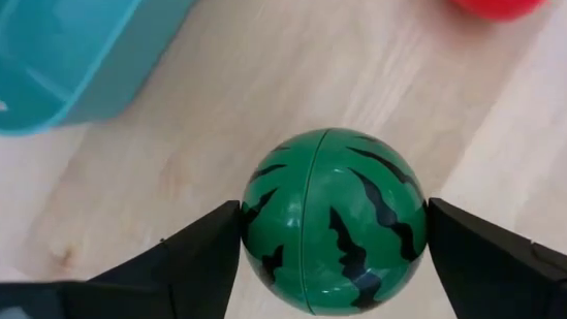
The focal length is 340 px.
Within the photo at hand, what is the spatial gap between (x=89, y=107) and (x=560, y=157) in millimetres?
250

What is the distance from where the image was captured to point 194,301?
6.9cm

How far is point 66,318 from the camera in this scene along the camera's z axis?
0.037 metres

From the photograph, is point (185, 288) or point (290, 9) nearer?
point (185, 288)

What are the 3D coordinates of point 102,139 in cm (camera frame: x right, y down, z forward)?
(-10.2, -1.1, 19.3)

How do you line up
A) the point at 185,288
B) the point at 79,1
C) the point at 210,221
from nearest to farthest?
the point at 185,288
the point at 210,221
the point at 79,1

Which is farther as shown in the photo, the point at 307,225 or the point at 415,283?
the point at 415,283

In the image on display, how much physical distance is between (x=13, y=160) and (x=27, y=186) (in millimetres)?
16

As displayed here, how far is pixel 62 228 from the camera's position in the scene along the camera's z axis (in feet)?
0.644

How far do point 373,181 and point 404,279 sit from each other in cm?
3.2

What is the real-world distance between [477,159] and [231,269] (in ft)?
0.534

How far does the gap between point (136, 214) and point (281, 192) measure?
133mm

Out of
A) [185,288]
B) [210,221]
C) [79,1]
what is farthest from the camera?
[79,1]

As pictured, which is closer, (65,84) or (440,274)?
(440,274)

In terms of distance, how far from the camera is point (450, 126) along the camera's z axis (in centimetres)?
18.8

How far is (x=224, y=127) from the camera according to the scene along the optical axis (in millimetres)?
191

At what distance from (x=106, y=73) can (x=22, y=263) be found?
0.136 m

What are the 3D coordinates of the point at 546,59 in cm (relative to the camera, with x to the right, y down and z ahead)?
(15.3, -5.8, 18.5)

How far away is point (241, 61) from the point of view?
0.620 feet

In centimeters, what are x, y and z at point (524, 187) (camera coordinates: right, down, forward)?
(14.2, 1.6, 18.9)

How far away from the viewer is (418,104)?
188 mm

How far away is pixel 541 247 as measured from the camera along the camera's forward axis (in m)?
0.068

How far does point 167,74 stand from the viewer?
19.0 cm
